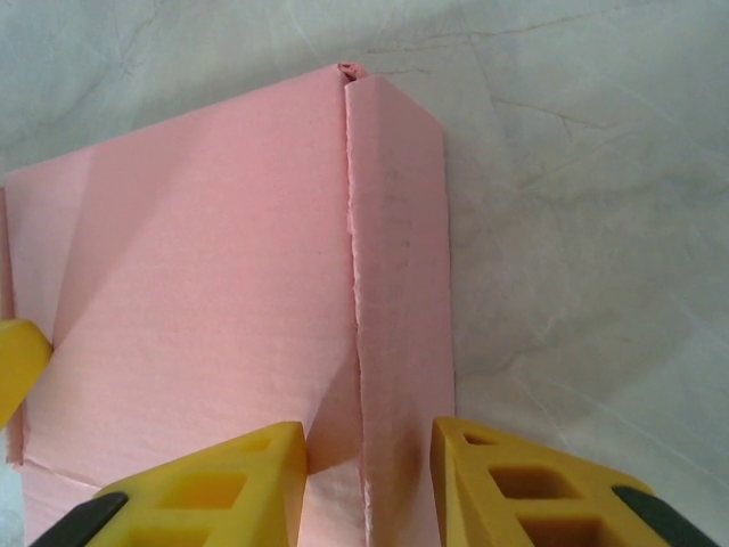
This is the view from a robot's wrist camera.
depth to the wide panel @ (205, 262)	10.4 cm
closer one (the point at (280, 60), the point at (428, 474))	the point at (428, 474)
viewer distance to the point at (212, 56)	15.7 cm
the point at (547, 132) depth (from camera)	10.4 cm
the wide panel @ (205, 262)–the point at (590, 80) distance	9.6 cm
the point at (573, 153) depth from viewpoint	10.1 cm
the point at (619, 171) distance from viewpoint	9.7 cm
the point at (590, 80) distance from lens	9.9 cm
